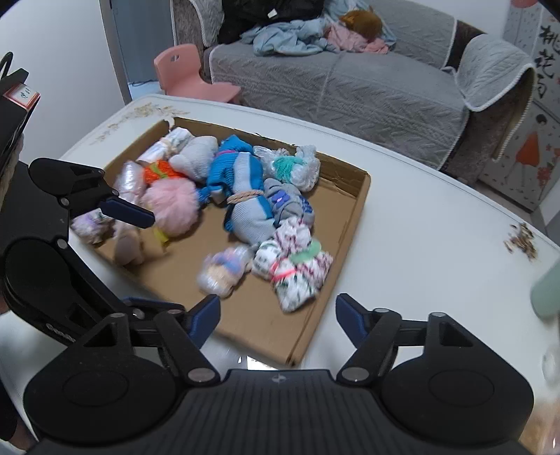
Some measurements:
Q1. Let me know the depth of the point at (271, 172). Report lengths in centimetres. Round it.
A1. 26

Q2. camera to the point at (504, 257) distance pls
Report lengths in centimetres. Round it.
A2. 27

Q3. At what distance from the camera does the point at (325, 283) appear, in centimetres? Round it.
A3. 20

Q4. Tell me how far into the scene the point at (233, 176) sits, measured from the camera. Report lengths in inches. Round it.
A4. 9

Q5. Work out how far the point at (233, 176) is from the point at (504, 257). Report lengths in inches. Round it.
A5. 15

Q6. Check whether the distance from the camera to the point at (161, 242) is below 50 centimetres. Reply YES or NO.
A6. YES

